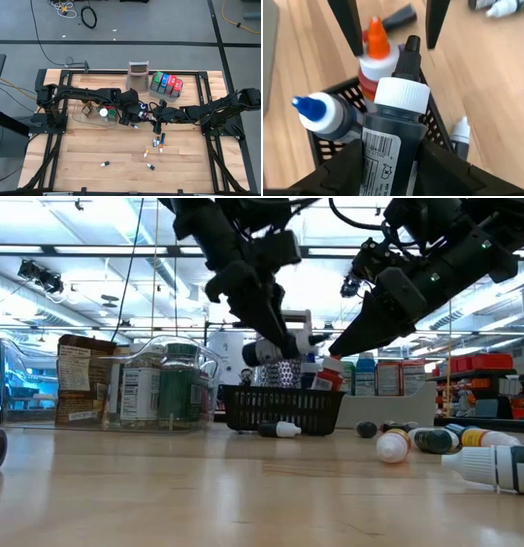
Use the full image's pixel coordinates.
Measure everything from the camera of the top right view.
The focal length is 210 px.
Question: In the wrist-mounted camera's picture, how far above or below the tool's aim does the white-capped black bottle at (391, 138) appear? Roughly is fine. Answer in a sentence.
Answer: In the gripper's frame, the white-capped black bottle at (391, 138)'s up/down displacement from the approach line is 13 mm up.

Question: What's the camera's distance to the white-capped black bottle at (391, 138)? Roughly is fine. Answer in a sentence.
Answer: The white-capped black bottle at (391, 138) lies at roughly 94 mm from the camera.

